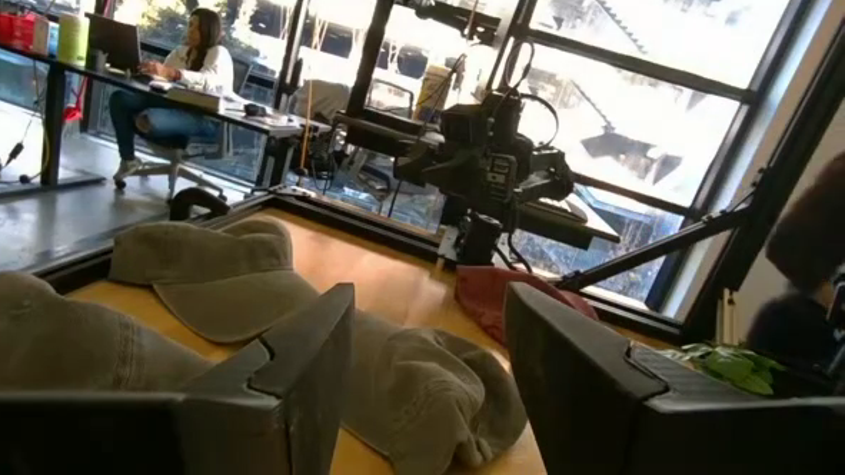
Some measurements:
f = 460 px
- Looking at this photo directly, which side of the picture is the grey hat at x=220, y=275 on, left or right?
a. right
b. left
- b.
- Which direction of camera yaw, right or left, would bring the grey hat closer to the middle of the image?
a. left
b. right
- a.
